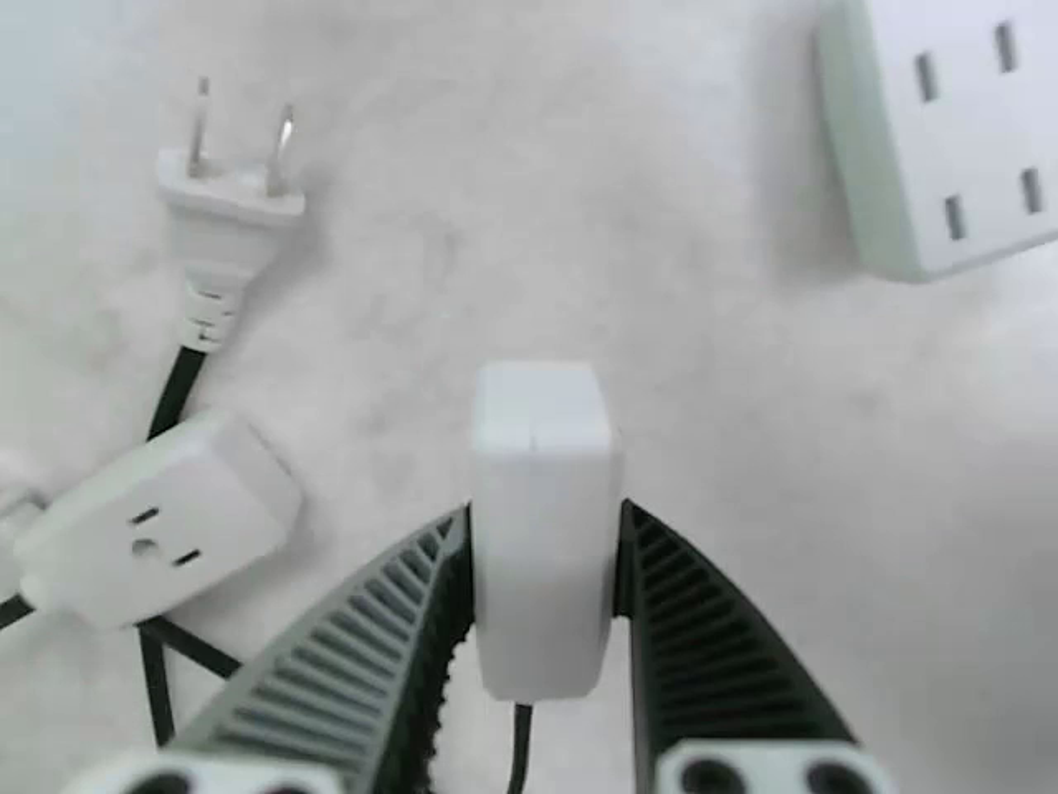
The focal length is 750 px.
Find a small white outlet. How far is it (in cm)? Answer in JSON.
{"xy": [157, 521], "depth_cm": 13.4}
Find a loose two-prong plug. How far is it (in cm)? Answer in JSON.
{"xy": [233, 197], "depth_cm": 12.8}
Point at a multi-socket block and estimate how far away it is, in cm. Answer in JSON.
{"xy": [951, 124], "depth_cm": 11.2}
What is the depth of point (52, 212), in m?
0.13
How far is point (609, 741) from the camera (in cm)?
18.2
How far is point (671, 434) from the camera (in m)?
0.15
